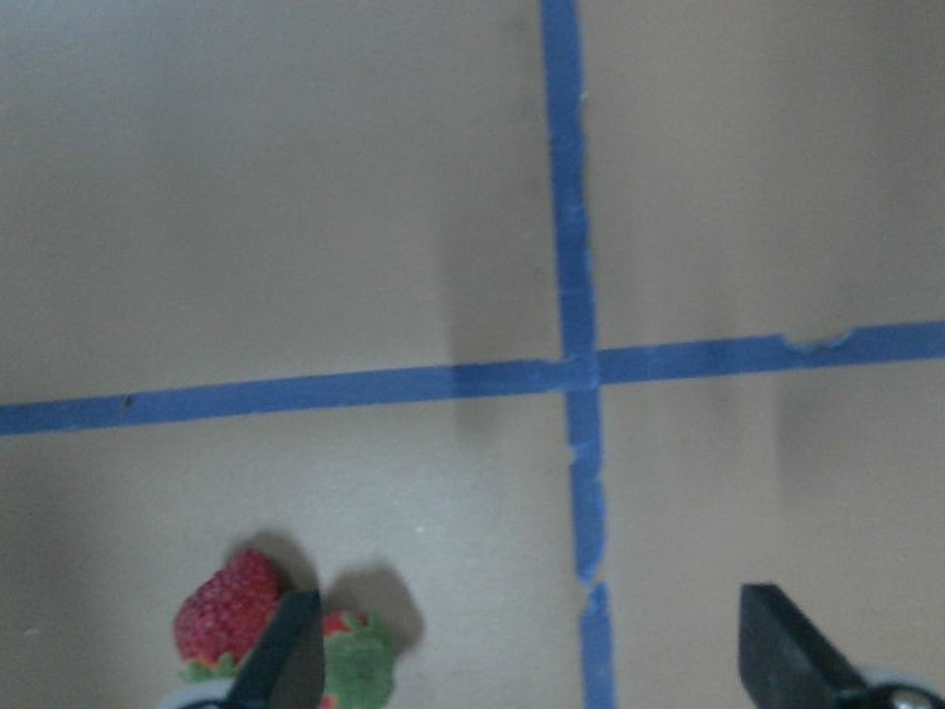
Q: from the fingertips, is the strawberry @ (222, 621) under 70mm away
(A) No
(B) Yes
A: A
